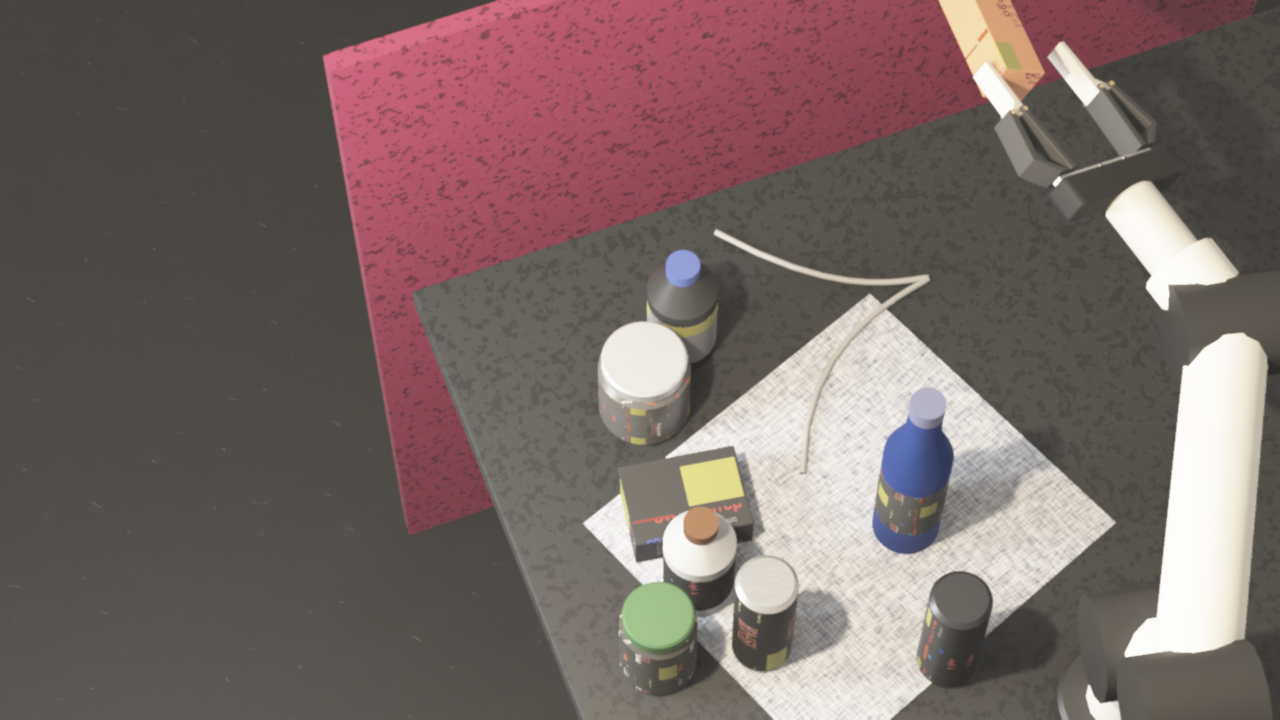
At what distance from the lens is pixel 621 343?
2488 mm

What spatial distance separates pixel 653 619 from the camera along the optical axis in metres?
2.35

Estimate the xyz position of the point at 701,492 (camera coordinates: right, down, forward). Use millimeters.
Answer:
(54, 117, 2480)

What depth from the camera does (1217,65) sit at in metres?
2.74

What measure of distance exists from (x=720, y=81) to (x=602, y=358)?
488mm

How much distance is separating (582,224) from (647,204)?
0.07 meters

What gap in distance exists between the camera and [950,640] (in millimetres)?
2339

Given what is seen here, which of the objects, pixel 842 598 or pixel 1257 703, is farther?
pixel 842 598

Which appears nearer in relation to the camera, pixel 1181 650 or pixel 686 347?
pixel 1181 650

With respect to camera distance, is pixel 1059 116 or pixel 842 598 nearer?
pixel 842 598

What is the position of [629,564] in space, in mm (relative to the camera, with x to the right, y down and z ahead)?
(-9, 181, 2487)

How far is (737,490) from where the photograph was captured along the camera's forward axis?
248.1 cm

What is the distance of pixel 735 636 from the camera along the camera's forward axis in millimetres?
2405

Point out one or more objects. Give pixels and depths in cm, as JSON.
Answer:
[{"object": "bottle", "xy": [685, 303], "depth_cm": 248.8}]

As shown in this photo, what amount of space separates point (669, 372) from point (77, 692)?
1.22 m

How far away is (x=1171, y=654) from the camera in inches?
85.02

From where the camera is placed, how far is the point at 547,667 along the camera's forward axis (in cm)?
340.2

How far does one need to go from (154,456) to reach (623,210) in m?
0.84
